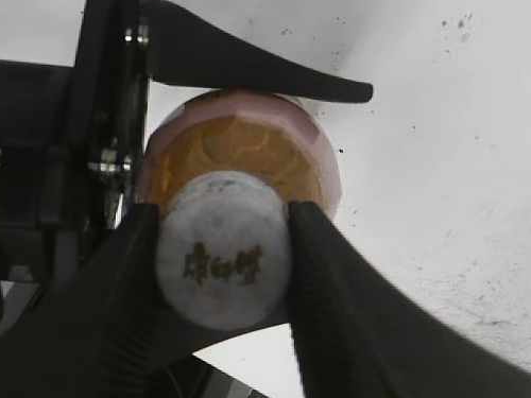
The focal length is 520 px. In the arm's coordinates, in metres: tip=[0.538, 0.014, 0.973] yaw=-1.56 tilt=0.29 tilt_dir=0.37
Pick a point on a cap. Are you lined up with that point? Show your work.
Cap: at (221, 249)
Where the gripper would land: (225, 242)
Gap right in the image ≈ 0.001 m
Gap up in the image ≈ 0.006 m
Image right, in the arm's axes = (cos(yaw), sin(yaw)) = (cos(-1.56), sin(-1.56)) = (0.011, -1.000)
Image up, in the arm's axes = (-sin(yaw), cos(yaw)) = (1.000, 0.011)
Move = gap right * image right + gap up * image up = 0.001 * (0.011, -1.000) + 0.006 * (1.000, 0.011) = (0.006, -0.001) m
Target = tip + move = (0.538, 0.014) + (0.006, -0.001) = (0.544, 0.013) m
Length of the move = sqrt(0.006^2 + (-0.001)^2) = 0.006 m
Lined up (within 0.02 m)? 0.006 < 0.02, so yes
